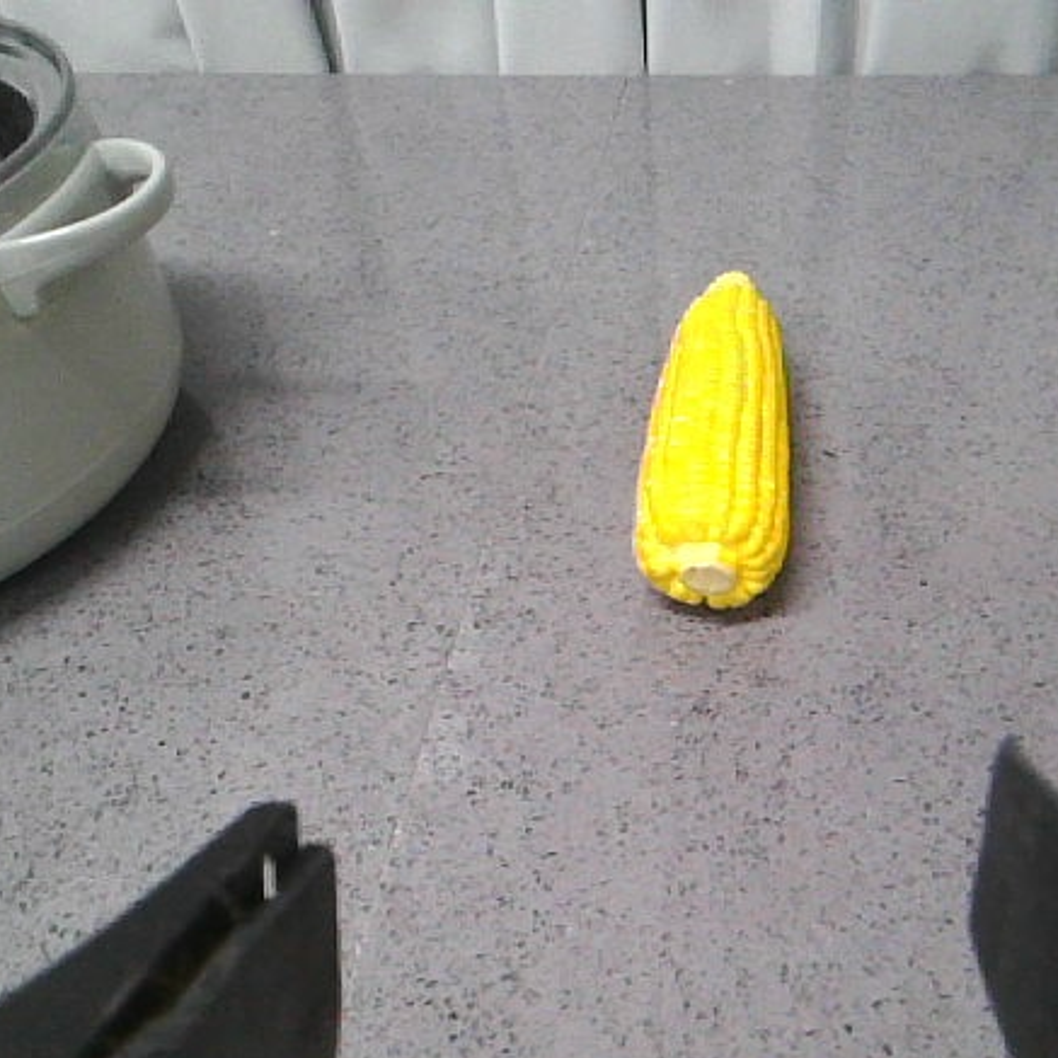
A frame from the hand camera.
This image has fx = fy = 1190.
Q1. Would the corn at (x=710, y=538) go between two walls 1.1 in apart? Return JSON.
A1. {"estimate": false}

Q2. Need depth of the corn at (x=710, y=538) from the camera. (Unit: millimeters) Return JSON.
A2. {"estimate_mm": 376}

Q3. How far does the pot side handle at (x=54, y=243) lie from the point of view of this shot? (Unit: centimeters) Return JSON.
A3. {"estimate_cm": 35.8}

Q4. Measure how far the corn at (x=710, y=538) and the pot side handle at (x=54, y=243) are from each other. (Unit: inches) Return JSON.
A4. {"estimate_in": 8.5}

